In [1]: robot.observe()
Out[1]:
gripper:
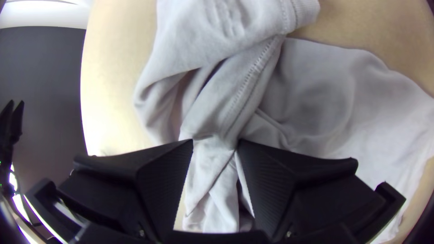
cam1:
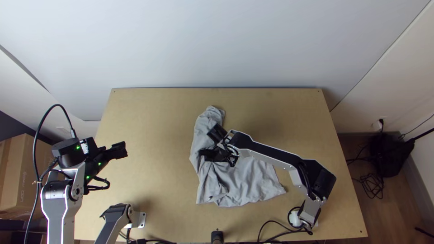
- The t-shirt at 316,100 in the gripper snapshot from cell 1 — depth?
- 107 mm
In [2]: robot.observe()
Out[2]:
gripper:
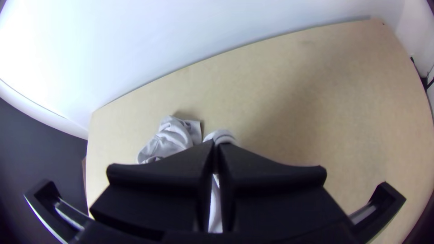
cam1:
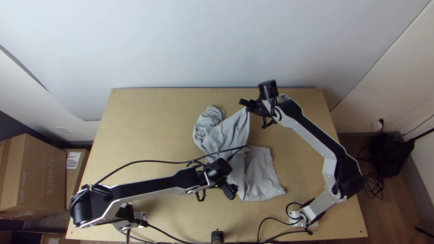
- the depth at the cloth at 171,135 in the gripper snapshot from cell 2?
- 290 mm
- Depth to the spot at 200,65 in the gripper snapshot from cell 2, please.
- 375 mm
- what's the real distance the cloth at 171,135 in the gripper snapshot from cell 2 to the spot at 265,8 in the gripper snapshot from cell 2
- 329 mm
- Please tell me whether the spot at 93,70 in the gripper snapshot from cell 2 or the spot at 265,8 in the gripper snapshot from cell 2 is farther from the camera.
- The spot at 93,70 in the gripper snapshot from cell 2
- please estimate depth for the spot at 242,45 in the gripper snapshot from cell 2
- 374 mm
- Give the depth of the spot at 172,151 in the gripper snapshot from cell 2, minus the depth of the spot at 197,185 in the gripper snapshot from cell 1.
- 154 mm
